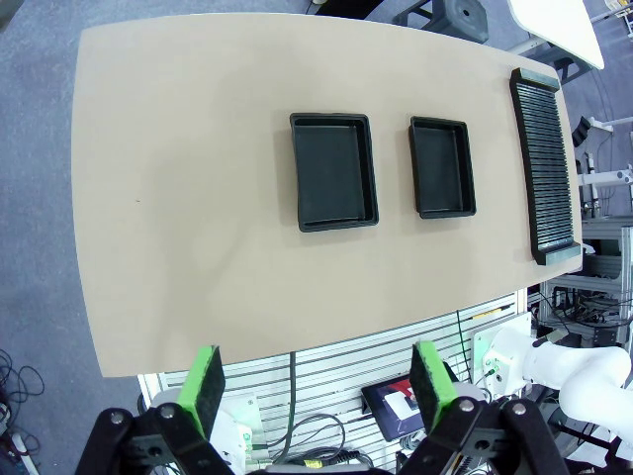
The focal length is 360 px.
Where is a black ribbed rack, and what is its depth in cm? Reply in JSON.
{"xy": [532, 89], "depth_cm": 72.9}
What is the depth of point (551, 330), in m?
1.899
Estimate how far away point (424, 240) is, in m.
0.657
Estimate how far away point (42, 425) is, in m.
1.119
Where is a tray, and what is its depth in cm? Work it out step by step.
Location: (332, 142)
Endpoints: (297, 173), (372, 165)
Apparent size = sqrt((372 - 297)^2 + (173 - 165)^2) = 75 px
Physical size: about 12.7 cm
Depth = focal length * physical size / apparent size = 360 * 12.7 / 75 = 61.0 cm
